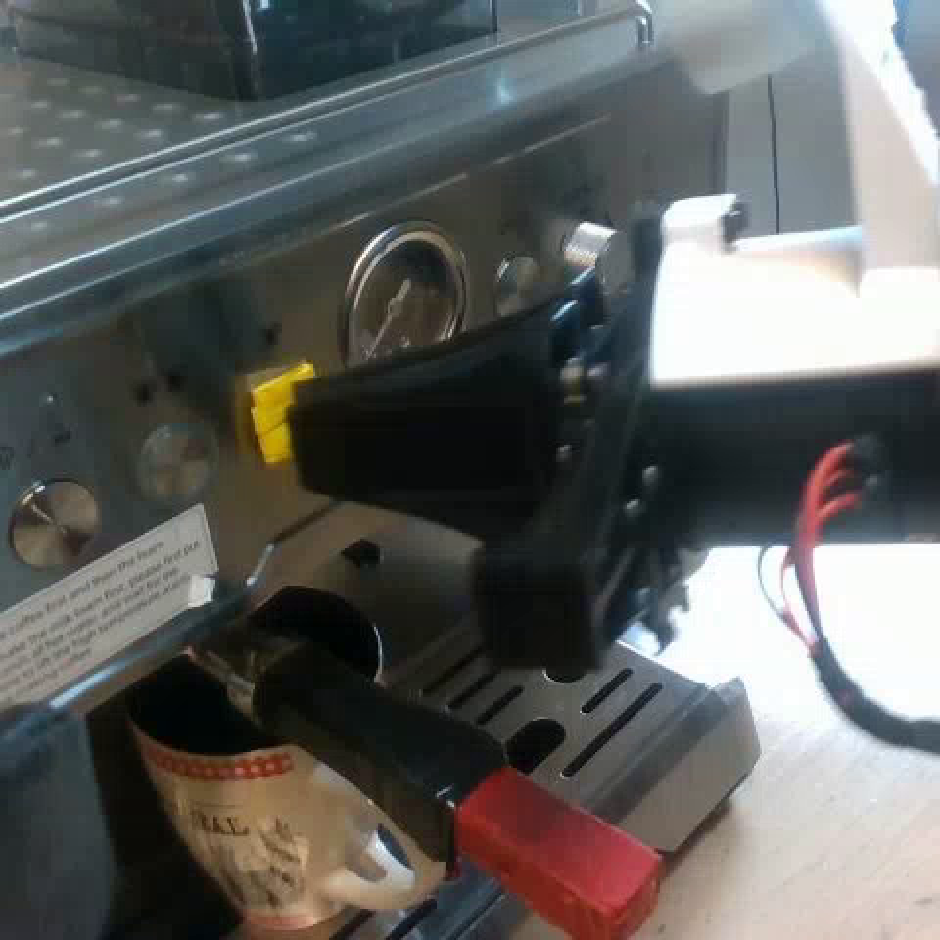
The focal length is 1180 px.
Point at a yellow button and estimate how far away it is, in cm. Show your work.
Pixel: (277, 408)
Edge pixels: (262, 453), (286, 368)
Apparent span = sqrt((286 - 262)^2 + (453 - 368)^2) = 88 px
Actual span ≈ 2.0 cm
Depth = focal length * actual span / apparent span = 1180 * 2.0 / 88 = 26.8 cm
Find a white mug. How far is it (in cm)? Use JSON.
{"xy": [267, 833], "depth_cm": 37.1}
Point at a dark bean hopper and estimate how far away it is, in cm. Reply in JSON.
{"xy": [267, 40], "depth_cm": 30.4}
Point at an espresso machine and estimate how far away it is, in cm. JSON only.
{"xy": [110, 235], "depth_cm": 23.3}
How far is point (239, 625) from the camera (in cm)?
33.1
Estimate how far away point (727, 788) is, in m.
0.514
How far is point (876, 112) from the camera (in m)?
0.205
